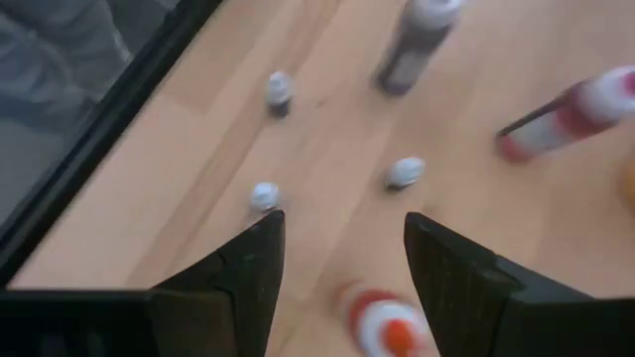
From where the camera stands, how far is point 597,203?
0.850ft

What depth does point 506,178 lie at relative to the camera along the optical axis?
25.9 centimetres

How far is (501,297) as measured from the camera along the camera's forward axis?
61 mm

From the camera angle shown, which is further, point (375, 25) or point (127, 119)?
point (375, 25)

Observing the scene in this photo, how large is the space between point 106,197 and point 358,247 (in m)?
0.191

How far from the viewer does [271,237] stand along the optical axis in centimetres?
8.3

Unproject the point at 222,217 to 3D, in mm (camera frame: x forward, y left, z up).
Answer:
(238, 69, -30)

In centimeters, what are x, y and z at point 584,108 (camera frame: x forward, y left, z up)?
(19.3, -16.4, 4.2)

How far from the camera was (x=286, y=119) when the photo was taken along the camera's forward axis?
0.854ft

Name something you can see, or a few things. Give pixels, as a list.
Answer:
- red-topped bottle [382,325]

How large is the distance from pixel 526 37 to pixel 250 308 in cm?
34.5

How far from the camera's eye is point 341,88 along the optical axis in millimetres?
270

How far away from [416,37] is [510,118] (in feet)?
0.412

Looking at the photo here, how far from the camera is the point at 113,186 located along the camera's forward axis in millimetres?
239

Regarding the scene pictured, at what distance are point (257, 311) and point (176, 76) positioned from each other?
243mm

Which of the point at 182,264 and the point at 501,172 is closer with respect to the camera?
the point at 182,264

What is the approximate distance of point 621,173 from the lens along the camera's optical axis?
0.876 ft

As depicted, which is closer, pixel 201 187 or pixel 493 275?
pixel 493 275
